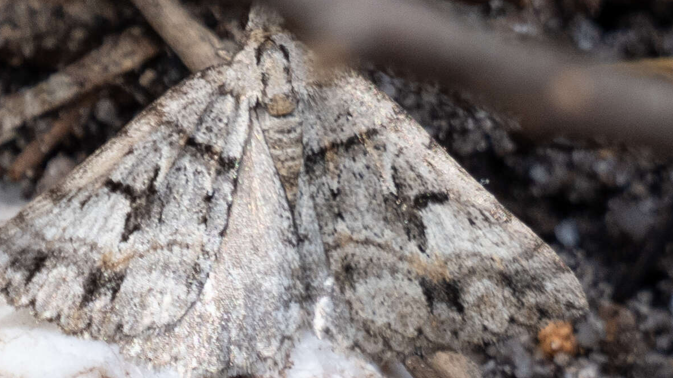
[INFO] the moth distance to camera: 4.0cm
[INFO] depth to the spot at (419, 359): 3.8cm
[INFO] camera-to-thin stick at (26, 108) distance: 4.6cm
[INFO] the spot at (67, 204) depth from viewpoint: 3.8cm
